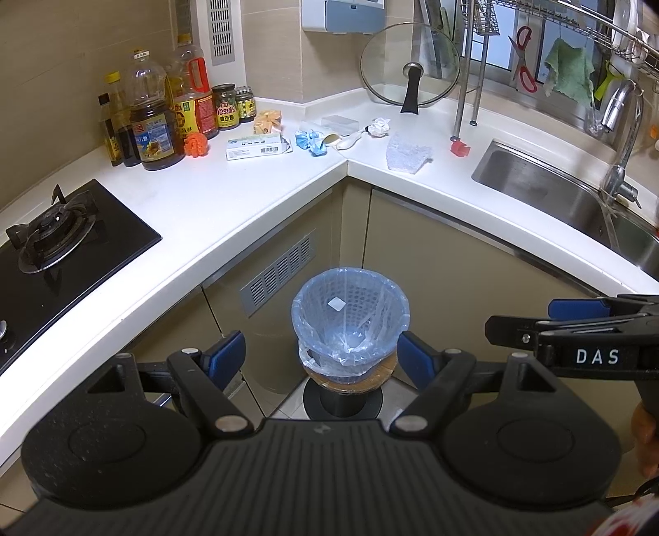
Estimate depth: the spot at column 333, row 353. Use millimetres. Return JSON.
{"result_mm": 555}
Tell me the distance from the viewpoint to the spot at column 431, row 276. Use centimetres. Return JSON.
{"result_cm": 67.1}
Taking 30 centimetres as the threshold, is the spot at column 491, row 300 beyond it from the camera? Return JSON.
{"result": true}
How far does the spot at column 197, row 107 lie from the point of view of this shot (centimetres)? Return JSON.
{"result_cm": 65.2}
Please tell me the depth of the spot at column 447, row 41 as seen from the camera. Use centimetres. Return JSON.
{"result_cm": 79.1}
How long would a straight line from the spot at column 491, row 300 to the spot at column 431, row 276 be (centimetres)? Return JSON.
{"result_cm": 15.2}
